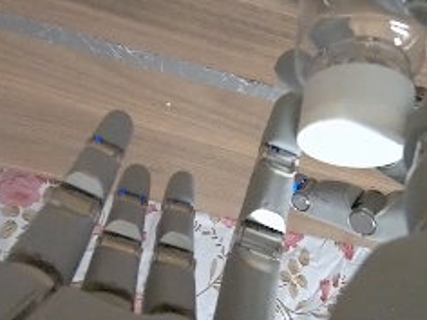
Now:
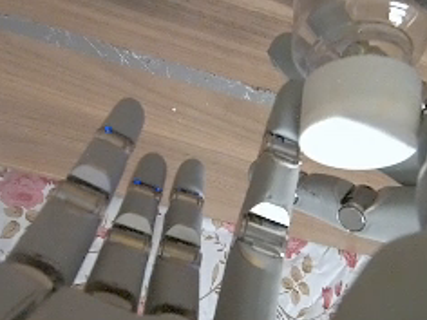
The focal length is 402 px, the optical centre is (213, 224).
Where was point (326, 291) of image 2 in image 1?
[324, 284]
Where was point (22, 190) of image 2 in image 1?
[19, 190]
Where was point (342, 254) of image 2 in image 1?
[339, 246]
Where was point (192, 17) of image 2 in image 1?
[185, 10]
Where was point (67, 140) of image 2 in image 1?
[64, 138]
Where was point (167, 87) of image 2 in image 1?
[161, 82]
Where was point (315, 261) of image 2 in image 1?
[312, 253]
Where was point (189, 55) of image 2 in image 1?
[182, 48]
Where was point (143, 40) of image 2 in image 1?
[137, 35]
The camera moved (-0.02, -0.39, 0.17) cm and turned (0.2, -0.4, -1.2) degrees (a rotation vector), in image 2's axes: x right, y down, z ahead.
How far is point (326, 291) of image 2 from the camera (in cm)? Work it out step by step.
In image 1: (324, 284)
Lens distortion: small, but non-square pixels can throw off triangulation
Depth by eye ≈ 58.6 cm
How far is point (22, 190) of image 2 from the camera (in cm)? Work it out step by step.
In image 1: (19, 190)
Lens distortion: small
Without the rotation = (19, 190) rotated by (-0.2, 0.4, 1.2) degrees = (23, 188)
Parallax in y = 188 - 190 = -2 px, too small to triangulate
Depth by eye ≈ 51.9 cm
